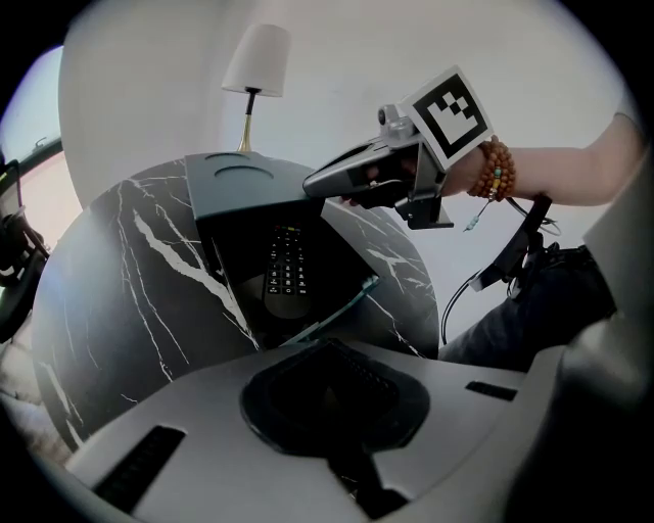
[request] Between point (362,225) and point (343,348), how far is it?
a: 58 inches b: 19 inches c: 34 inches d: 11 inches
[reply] d
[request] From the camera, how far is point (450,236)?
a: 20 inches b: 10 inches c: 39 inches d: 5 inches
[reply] a
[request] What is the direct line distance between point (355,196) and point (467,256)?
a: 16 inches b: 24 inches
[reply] b
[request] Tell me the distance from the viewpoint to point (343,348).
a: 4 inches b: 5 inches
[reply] a
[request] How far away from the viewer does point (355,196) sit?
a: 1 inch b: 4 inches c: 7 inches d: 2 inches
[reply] c
